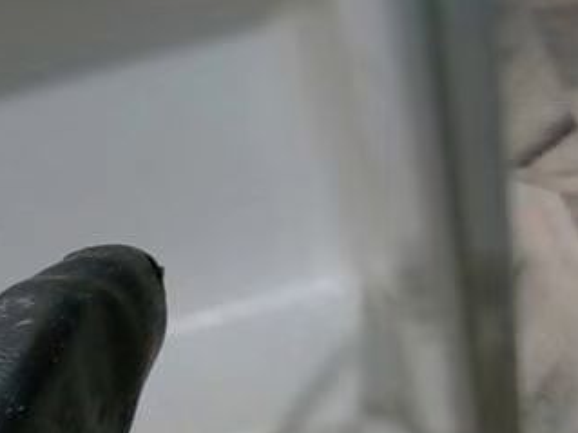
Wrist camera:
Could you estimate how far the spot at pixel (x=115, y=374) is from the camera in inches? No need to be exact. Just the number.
3
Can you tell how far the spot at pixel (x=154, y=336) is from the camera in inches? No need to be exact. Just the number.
4
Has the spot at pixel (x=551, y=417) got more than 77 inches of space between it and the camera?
no
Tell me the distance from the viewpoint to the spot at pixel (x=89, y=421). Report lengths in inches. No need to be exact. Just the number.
3
